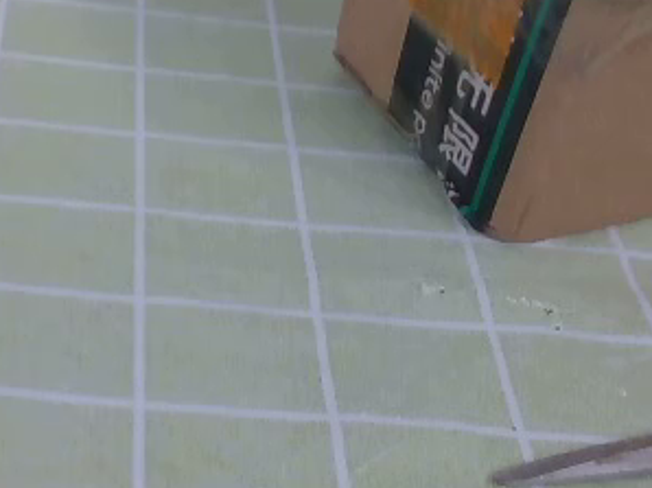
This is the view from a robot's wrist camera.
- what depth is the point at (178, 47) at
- Roughly 45.5 cm.
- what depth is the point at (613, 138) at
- Roughly 38.5 cm.
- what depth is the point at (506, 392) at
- Roughly 34.4 cm.
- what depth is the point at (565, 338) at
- Roughly 36.7 cm.
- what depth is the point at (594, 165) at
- Roughly 38.9 cm.
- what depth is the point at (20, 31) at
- Roughly 44.4 cm.
